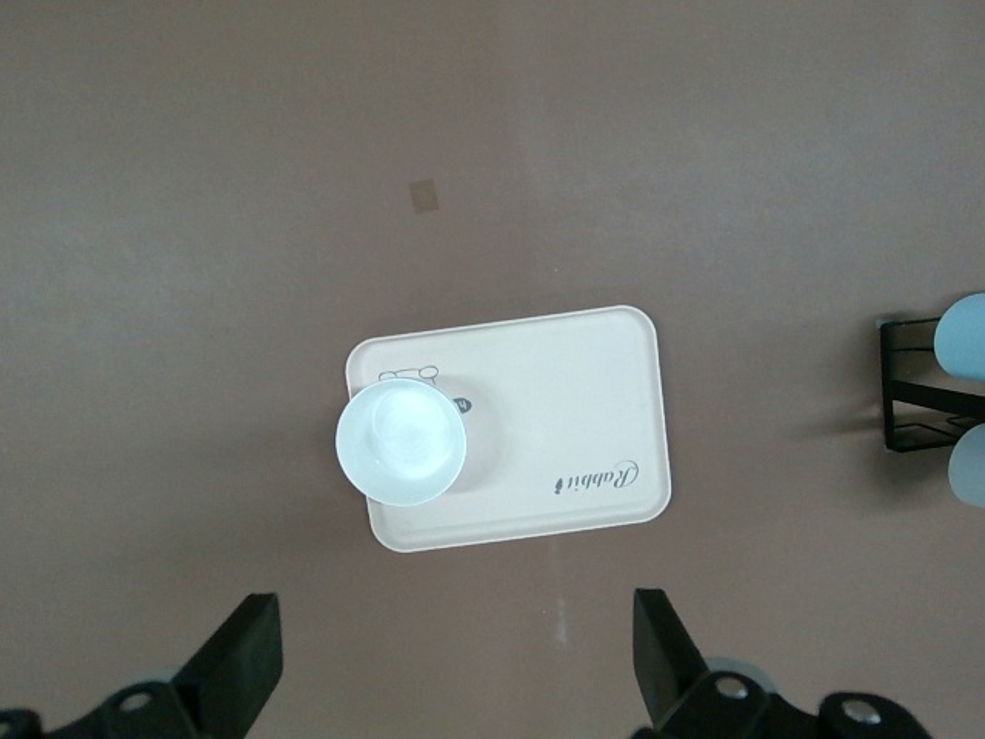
What side-to-side motion aligns the claw with the white bowl at pixel x=402, y=430? Answer: Left by 8.3cm.
what is distance of the white bowl at pixel x=402, y=430 to the camera Answer: 58.1cm.
